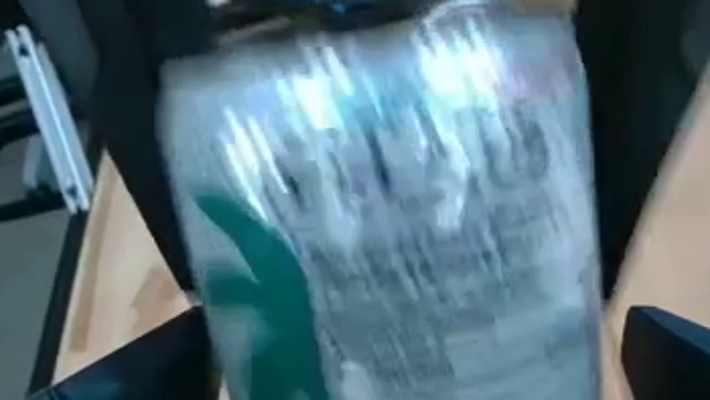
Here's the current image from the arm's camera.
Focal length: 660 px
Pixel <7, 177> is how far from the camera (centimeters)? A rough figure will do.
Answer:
226
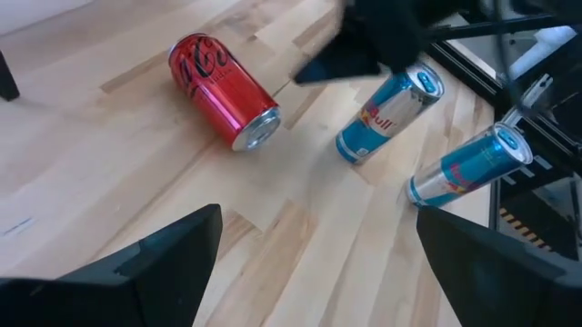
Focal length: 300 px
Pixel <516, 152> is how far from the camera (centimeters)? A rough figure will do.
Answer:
29
